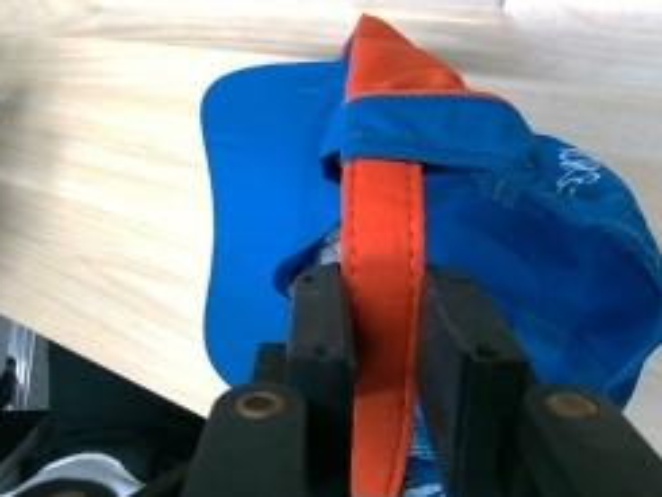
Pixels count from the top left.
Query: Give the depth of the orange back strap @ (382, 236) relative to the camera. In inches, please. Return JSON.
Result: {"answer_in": 4.5}
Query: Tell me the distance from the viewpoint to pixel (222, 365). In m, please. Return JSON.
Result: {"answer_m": 0.319}
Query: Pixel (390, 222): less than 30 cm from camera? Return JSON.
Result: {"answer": true}
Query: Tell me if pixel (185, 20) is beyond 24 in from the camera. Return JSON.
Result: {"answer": false}
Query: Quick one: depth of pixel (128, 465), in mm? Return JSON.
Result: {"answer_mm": 424}
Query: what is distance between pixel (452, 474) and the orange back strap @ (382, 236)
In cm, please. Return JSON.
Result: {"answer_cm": 4.8}
